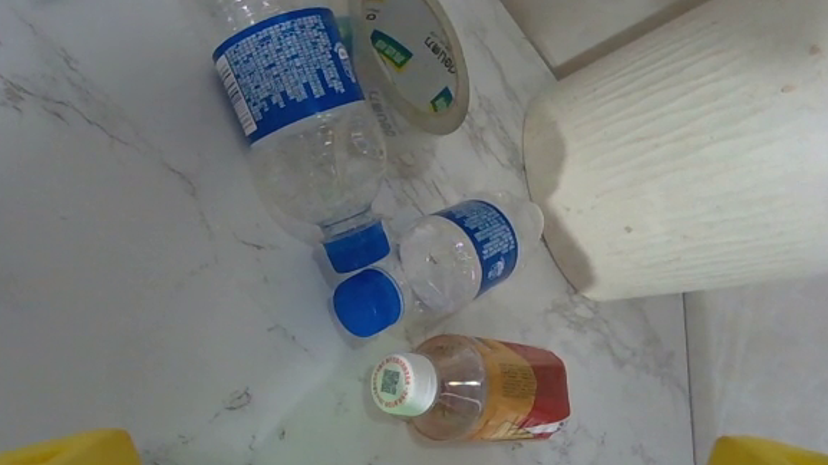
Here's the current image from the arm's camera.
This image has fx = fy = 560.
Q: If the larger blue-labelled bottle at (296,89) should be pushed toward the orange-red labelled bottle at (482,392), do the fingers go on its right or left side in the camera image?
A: left
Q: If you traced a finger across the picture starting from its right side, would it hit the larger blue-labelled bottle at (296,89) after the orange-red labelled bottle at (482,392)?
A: yes
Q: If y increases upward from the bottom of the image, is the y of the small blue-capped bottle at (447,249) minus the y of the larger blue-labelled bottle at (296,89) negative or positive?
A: negative
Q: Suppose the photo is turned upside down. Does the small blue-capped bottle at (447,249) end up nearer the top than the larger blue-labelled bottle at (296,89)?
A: yes
